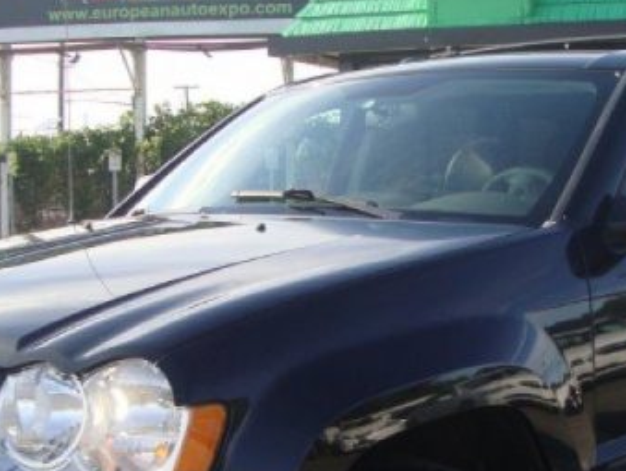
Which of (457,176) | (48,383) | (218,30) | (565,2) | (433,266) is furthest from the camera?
(218,30)

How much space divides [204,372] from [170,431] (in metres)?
0.13

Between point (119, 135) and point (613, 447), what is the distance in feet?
100

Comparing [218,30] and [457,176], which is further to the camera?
[218,30]

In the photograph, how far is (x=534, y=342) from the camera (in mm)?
3088

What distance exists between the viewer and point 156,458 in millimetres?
2447

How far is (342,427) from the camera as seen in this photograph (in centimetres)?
262

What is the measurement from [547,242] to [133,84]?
1109 inches

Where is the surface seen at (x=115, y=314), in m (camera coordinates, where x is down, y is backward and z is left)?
(0.17, -2.72, 0.42)

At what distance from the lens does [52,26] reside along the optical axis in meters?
30.6

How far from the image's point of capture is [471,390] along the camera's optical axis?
9.49 feet

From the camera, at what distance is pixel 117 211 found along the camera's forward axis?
15.1 feet

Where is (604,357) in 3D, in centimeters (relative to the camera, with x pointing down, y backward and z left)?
(32, -331, -77)

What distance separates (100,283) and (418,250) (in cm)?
77

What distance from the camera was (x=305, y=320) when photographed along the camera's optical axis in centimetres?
269

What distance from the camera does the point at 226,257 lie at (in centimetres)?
321

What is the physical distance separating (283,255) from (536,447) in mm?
790

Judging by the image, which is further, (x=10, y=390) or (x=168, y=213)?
(x=168, y=213)

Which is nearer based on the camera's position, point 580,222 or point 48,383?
point 48,383

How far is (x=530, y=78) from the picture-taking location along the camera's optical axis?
3.98m

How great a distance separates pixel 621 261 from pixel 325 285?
3.34 feet

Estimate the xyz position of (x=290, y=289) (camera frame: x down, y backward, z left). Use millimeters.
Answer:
(119, -2787, 49)

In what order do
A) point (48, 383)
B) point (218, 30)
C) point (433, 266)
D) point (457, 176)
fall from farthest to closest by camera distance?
point (218, 30) → point (457, 176) → point (433, 266) → point (48, 383)
